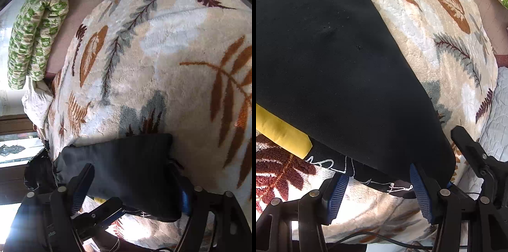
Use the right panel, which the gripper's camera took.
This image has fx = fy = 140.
- more remote of the leaf-patterned blanket seen at 435,48 and the black pants seen at 304,48: leaf-patterned blanket
- depth at pixel 435,60 (cm): 17
- pixel 270,135 depth from viewpoint (cm): 7
- camera-to-pixel 424,207 distance (cm): 8
- depth reading for pixel 390,80 (cm): 12
- pixel 344,83 camera depth (cm): 10
- closer one (pixel 427,209, pixel 366,33): pixel 427,209
